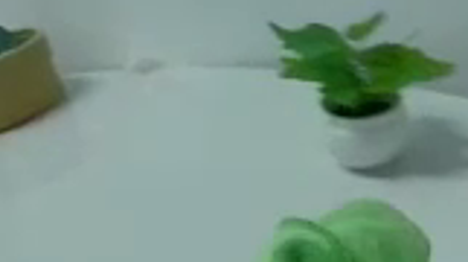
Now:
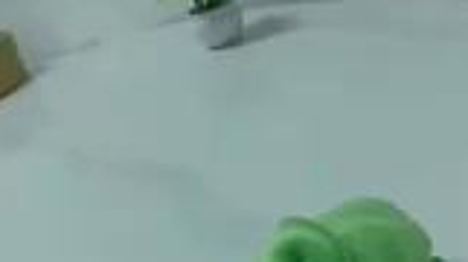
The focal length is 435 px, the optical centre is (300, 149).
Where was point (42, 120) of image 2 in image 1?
[61, 221]
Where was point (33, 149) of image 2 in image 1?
out of view
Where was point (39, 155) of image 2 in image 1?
out of view
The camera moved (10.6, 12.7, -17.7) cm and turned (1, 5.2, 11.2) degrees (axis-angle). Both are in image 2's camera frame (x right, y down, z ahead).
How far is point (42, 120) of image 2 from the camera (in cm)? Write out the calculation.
In image 1: (61, 221)
Lens distortion: too large to triangulate
Depth by eye ~ 45.7 cm
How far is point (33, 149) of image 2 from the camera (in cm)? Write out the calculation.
In image 1: out of view, so can't triangulate
Depth by eye ~ 38.9 cm
